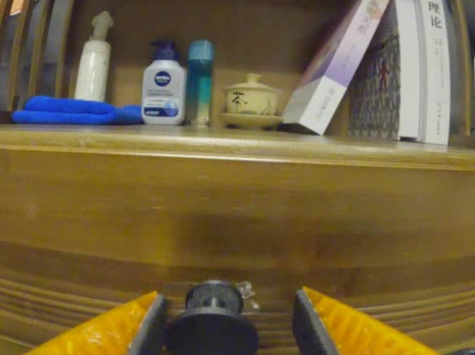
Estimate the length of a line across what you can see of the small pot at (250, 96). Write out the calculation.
Real span ≈ 7.1 cm
Opposite edges: (225, 92), (279, 95)
Span in the image = sqrt((279 - 225)^2 + (95 - 92)^2) = 54 px
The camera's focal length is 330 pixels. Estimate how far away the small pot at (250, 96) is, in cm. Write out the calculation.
Distance = focal length * real span / span in the image = 330 * 7.1 / 54 = 43.4 cm
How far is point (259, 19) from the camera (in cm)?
47.8
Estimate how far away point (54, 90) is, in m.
0.459
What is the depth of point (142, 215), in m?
0.145
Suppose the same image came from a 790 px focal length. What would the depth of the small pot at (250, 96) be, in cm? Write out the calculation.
Distance = focal length * real span / span in the image = 790 * 7.1 / 54 = 103.9 cm
